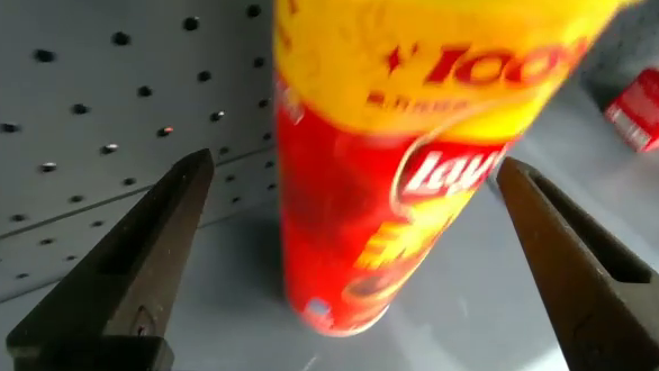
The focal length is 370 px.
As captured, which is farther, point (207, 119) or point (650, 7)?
point (650, 7)

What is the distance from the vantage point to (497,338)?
8.02 inches

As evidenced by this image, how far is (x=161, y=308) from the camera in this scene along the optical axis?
0.283 ft

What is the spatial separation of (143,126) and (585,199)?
280 millimetres

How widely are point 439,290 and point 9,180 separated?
206 millimetres

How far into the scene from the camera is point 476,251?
23.1 centimetres

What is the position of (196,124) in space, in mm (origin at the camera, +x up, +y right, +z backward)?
(25, -55, -151)

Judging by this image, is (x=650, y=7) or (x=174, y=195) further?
(x=650, y=7)

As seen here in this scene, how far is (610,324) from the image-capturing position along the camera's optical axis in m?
0.074

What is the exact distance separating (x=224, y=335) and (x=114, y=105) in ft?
0.408

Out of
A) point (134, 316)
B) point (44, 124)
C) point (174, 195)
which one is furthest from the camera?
point (44, 124)

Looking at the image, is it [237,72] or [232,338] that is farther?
[232,338]

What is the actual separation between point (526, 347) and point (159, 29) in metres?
0.227

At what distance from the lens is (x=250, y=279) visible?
207 millimetres

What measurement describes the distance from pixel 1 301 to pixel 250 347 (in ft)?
0.422

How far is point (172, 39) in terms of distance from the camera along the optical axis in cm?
11.7

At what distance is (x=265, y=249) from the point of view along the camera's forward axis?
219 millimetres

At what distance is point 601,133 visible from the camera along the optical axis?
0.301 m

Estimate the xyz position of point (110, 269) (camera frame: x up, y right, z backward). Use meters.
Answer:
(-0.017, -0.045, -0.076)

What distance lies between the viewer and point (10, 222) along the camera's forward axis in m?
0.148

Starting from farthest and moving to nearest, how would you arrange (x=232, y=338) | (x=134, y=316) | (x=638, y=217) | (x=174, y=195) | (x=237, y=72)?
(x=638, y=217) → (x=232, y=338) → (x=237, y=72) → (x=174, y=195) → (x=134, y=316)

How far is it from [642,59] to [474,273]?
0.276m

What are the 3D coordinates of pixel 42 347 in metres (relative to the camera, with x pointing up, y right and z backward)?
(-0.026, -0.047, -0.059)
